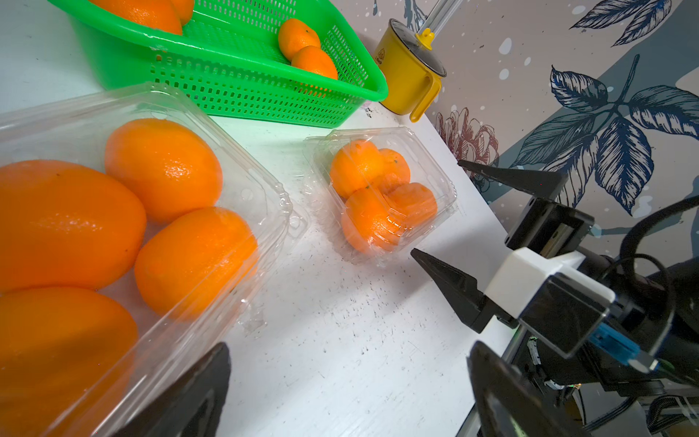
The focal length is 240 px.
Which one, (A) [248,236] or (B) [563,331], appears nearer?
(B) [563,331]

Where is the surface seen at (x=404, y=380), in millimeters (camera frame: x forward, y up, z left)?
(257, -164, -59)

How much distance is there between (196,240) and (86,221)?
0.052 meters

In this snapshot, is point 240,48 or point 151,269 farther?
point 240,48

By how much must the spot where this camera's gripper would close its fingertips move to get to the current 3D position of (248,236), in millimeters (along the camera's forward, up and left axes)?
(80, 35, 71)

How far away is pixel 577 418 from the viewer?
1.260ft

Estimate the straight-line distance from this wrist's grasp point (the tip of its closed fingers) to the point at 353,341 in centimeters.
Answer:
16.9

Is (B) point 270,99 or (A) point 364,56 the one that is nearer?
(B) point 270,99

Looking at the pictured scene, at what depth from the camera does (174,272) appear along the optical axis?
139 millimetres

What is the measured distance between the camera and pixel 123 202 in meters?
0.146

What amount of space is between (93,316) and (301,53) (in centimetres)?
38.2

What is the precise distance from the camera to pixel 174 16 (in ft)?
0.888

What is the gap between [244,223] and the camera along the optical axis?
178mm

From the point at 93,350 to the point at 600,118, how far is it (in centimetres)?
79.6

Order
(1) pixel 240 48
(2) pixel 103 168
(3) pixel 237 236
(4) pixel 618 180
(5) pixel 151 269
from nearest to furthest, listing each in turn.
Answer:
(5) pixel 151 269
(3) pixel 237 236
(2) pixel 103 168
(1) pixel 240 48
(4) pixel 618 180

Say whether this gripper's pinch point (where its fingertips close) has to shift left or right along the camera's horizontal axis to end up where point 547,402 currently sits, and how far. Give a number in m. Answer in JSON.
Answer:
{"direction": "right", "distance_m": 0.054}

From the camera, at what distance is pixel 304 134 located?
377 mm

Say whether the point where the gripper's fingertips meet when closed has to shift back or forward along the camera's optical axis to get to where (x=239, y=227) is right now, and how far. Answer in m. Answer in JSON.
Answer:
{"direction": "forward", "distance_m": 0.075}

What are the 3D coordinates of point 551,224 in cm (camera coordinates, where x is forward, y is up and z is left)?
(20.3, -0.8, -16.9)

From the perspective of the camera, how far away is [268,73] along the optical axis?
244mm

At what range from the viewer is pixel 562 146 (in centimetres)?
56.1

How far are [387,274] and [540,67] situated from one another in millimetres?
611

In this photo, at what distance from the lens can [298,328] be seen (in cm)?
22.6

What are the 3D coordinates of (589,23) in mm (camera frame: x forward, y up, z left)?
(501, 365, -496)

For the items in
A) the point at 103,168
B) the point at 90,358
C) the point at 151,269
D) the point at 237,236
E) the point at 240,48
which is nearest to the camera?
the point at 90,358

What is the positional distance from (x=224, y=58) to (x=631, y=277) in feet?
1.192

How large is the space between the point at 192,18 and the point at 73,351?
427mm
